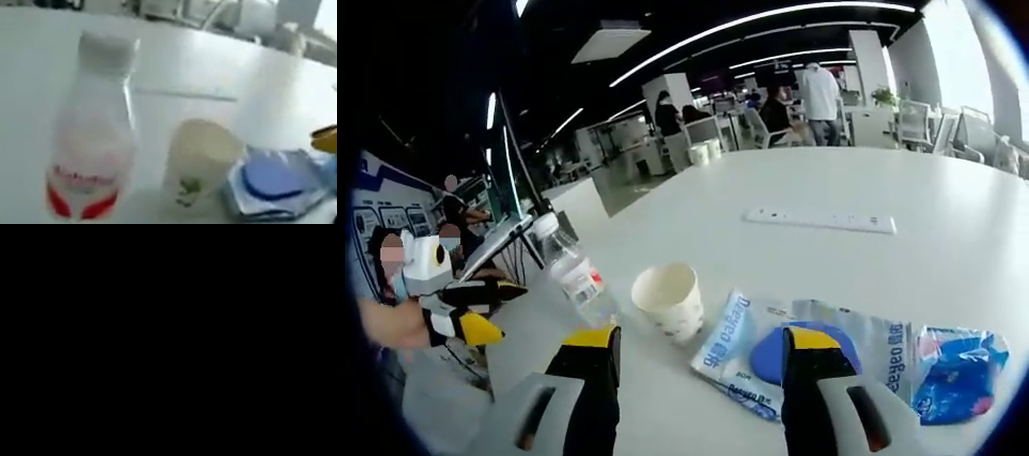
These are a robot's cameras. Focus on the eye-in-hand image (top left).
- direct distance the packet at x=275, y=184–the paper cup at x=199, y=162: 16.7 centimeters
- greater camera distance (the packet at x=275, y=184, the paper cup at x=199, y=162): the packet
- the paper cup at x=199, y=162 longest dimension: 9.3 centimeters
